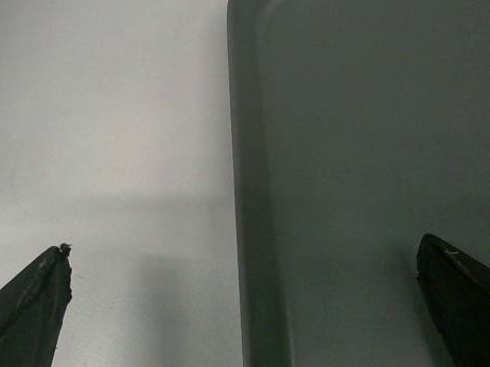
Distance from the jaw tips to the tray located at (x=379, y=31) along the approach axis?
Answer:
8.0 centimeters.
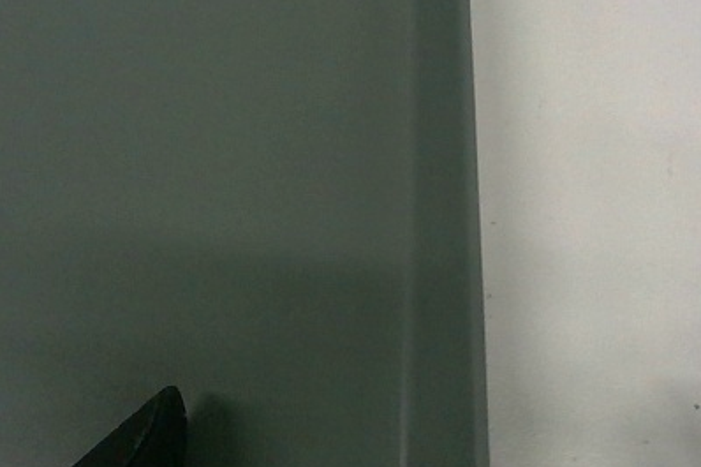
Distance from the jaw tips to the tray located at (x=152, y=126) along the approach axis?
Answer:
4.3 centimeters.
